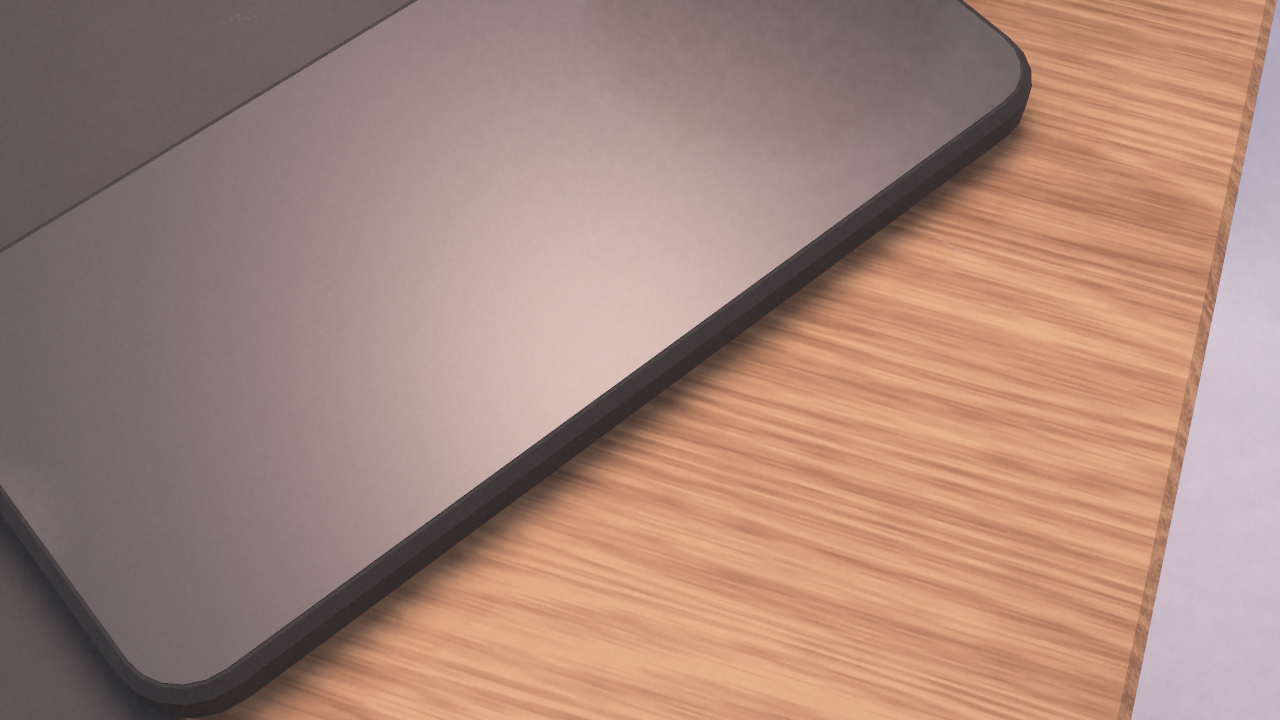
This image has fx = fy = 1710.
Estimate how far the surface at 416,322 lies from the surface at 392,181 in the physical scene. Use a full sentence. The actual distance between the surface at 392,181 and the surface at 416,322 is close to 24 millimeters.
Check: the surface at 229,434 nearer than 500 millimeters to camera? Yes.
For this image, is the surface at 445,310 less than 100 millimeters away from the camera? No.
